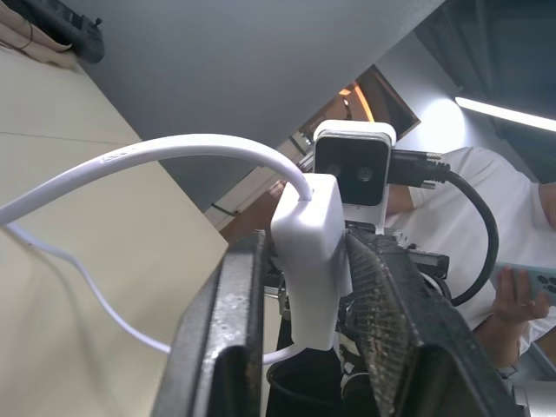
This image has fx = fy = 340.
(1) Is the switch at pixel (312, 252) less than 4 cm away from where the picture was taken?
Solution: no
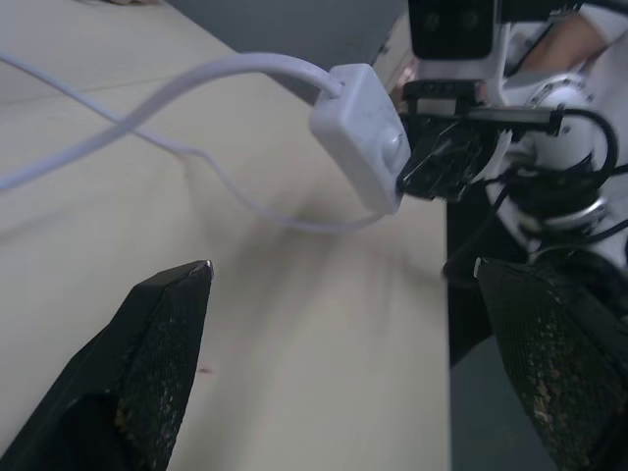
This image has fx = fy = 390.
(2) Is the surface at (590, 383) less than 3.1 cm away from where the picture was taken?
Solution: no
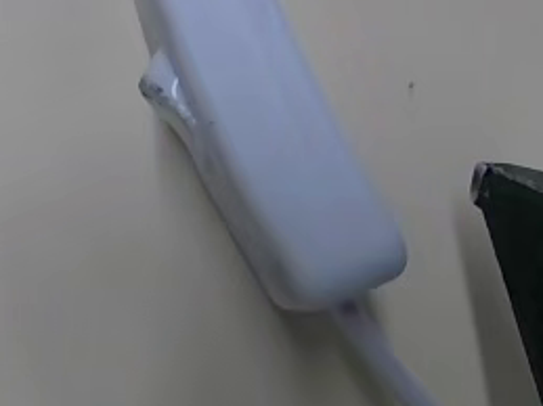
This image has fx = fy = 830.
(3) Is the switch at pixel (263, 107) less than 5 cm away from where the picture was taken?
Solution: no
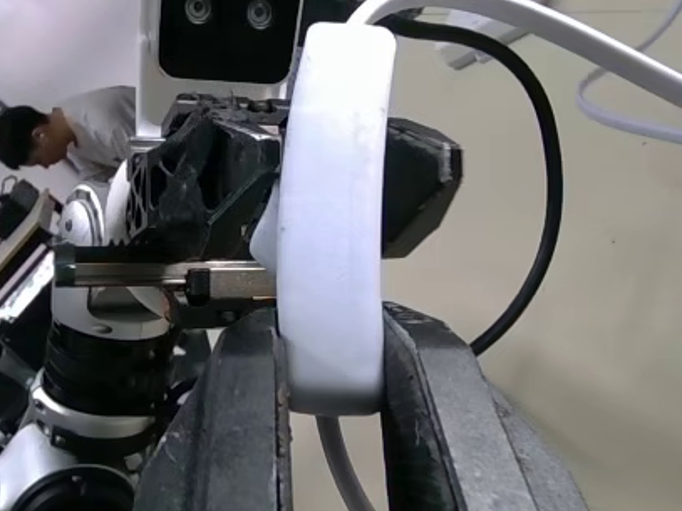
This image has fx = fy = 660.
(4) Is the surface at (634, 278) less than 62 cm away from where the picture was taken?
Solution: yes
